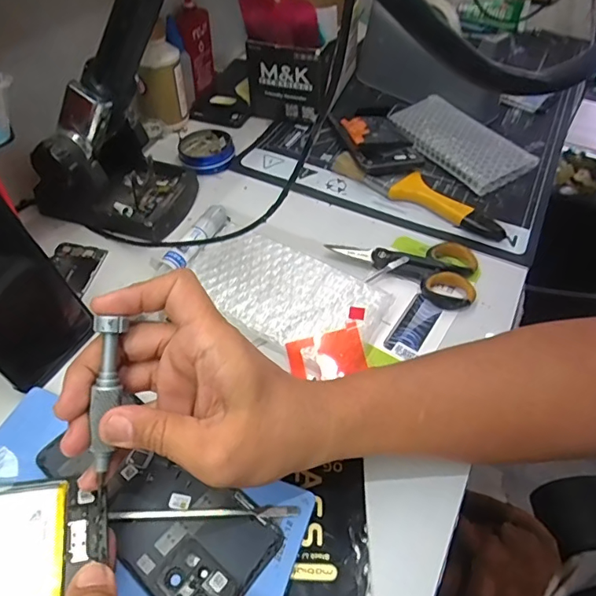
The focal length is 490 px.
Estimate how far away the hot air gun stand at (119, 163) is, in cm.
46.3
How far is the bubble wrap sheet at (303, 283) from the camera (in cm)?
41.5
